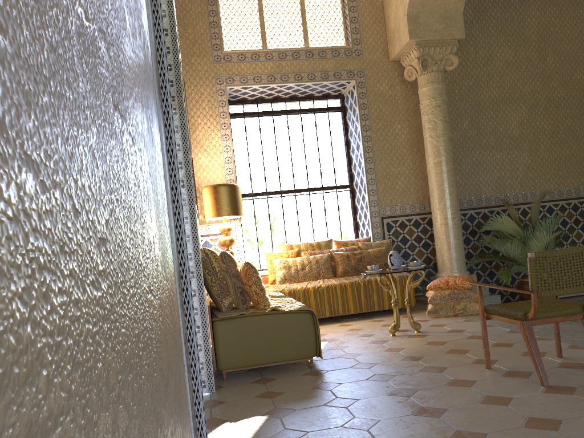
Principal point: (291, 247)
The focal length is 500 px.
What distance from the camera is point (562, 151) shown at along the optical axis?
1181cm

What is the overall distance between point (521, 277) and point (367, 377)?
6.27 m

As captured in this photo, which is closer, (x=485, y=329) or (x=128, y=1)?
(x=128, y=1)

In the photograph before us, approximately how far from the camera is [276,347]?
596 cm

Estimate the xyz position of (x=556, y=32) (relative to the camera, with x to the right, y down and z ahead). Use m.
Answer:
(6.20, -5.04, 11.84)

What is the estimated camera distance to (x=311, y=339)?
604cm

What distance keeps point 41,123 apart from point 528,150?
12778 millimetres

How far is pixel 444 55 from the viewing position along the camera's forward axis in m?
10.3

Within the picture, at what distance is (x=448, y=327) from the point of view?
7.81 m

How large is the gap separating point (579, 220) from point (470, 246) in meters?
2.84

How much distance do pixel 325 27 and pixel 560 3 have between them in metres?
5.69

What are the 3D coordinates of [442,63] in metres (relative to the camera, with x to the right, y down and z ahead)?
(3.09, -3.78, 10.35)

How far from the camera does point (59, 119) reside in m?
0.46

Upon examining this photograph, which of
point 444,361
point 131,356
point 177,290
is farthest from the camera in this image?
point 444,361

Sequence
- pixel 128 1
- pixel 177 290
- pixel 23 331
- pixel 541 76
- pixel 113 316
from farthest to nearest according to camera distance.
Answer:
pixel 541 76 > pixel 177 290 > pixel 128 1 > pixel 113 316 > pixel 23 331

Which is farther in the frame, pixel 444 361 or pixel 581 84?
pixel 581 84

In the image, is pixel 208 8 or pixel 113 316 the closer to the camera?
pixel 113 316

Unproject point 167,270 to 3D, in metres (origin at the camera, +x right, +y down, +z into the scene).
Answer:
(-0.37, 0.07, 1.49)

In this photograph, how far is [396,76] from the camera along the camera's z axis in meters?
11.2

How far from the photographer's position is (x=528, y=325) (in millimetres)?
4701

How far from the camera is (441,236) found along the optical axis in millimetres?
10420

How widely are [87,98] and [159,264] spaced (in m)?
0.69

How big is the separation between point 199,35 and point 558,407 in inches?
375
